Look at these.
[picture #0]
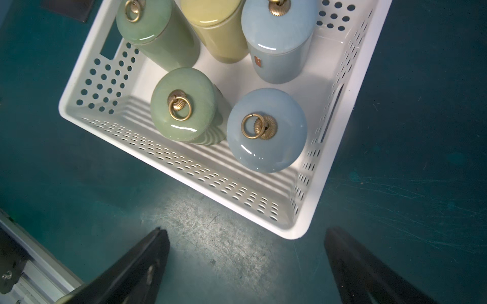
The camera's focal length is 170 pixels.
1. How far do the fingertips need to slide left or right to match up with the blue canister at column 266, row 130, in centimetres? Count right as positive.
2.0
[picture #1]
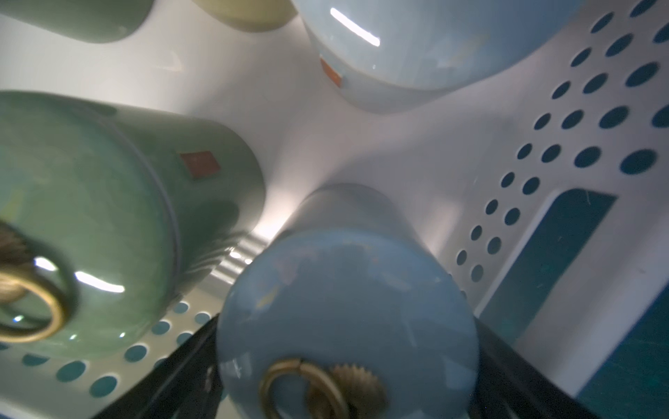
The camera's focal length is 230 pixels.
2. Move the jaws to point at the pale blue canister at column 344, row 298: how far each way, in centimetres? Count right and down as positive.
[0.2, -3.8]
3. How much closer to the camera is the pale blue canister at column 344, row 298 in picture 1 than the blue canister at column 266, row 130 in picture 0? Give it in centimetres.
9.8
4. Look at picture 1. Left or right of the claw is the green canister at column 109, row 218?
left
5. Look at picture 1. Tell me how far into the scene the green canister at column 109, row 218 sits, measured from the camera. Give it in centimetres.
6.1
